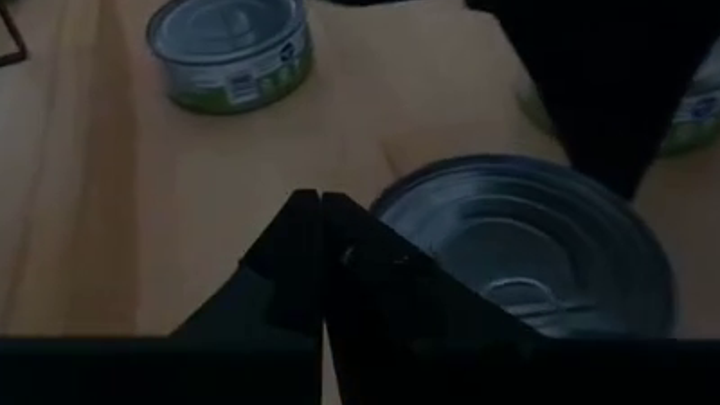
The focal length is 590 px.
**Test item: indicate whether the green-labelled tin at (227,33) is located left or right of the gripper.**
left

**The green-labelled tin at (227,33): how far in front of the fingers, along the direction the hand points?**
around 0.188 meters

